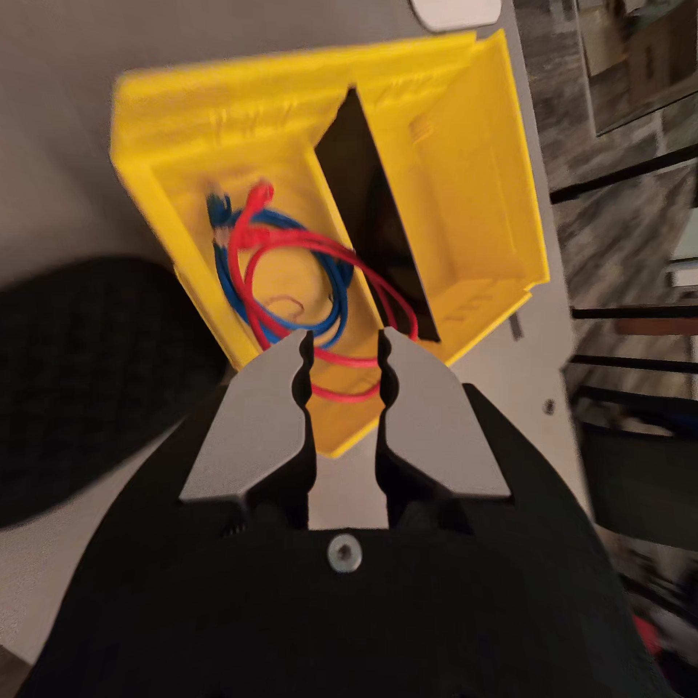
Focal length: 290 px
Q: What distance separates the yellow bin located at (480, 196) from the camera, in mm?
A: 300 mm.
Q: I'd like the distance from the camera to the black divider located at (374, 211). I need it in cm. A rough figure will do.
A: 24 cm.
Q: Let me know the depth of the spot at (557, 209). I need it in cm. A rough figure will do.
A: 184 cm.
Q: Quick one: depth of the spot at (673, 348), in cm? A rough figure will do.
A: 328 cm.
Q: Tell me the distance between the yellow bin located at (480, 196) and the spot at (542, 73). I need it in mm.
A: 2170 mm.
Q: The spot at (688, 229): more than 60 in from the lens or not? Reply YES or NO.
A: YES.
